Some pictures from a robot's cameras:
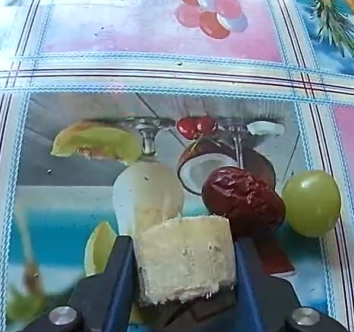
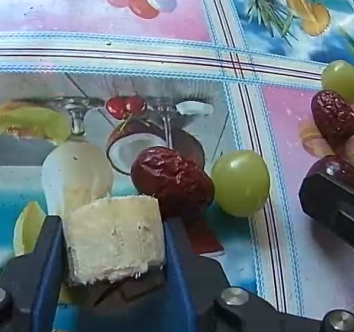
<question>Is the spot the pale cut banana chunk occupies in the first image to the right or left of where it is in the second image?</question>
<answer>right</answer>
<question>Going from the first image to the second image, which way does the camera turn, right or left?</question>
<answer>right</answer>
